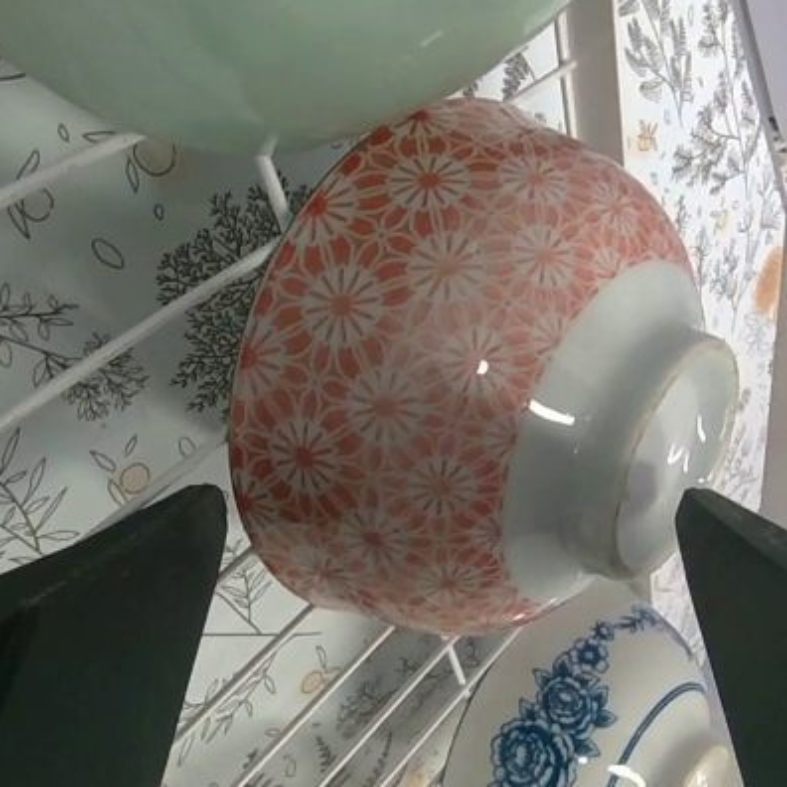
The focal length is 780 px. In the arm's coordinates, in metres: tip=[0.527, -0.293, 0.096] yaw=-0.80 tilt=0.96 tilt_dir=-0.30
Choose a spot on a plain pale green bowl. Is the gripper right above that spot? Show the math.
Plain pale green bowl: at (213, 38)
Spot straight below the gripper: (448, 506)
Error right in the picture ≈ -0.042 m
Error up in the picture ≈ 0.082 m
Picture right, in the arm's axes = (cos(yaw), sin(yaw)) = (cos(-0.80), sin(-0.80)) = (0.697, -0.717)
Picture up, in the arm's axes = (-sin(yaw), cos(yaw)) = (0.717, 0.697)
Move = error right · picture right + error up · picture up = -0.042 · (0.697, -0.717) + 0.082 · (0.717, 0.697) = (0.030, 0.087) m
New position = tip + move = (0.527, -0.293) + (0.030, 0.087) = (0.557, -0.206) m
Distance to move = √(0.030² + 0.087²) = 0.092 m
Lined up (within 0.02 m)? 0.092 ≥ 0.02, so no
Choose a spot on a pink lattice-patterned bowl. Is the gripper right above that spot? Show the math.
Pink lattice-patterned bowl: at (485, 394)
Spot straight below the gripper: (448, 506)
Error right in the picture ≈ -0.009 m (as if seen from straight overhead; perspective puts the point's pixel right of the landing spot)
Error up in the picture ≈ 0.032 m
Picture right, in the arm's axes = (cos(yaw), sin(yaw)) = (cos(-0.80), sin(-0.80)) = (0.697, -0.717)
Picture up, in the arm's axes = (-sin(yaw), cos(yaw)) = (0.717, 0.697)
Move = error right · picture right + error up · picture up = -0.009 · (0.697, -0.717) + 0.032 · (0.717, 0.697) = (0.017, 0.029) m
New position = tip + move = (0.527, -0.293) + (0.017, 0.029) = (0.544, -0.264) m
Distance to move = √(0.017² + 0.029²) = 0.034 m
Lined up (within 0.02 m)? 0.034 ≥ 0.02, so no
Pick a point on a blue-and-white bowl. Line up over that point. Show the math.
Blue-and-white bowl: at (593, 774)
Spot straight below the gripper: (448, 506)
Error right in the picture ≈ 0.051 m
Error up in the picture ≈ -0.115 m
Picture right, in the arm's axes = (cos(yaw), sin(yaw)) = (cos(-0.80), sin(-0.80)) = (0.697, -0.717)
Picture up, in the arm's axes = (-sin(yaw), cos(yaw)) = (0.717, 0.697)
Move = error right · picture right + error up · picture up = 0.051 · (0.697, -0.717) + (-0.115) · (0.717, 0.697) = (-0.047, -0.117) m
New position = tip + move = (0.527, -0.293) + (-0.047, -0.117) = (0.480, -0.410) m
Distance to move = √((-0.047)² + (-0.117)²) = 0.126 m
Lined up to begin with (within 0.02 m)? 0.126 ≥ 0.02, so no
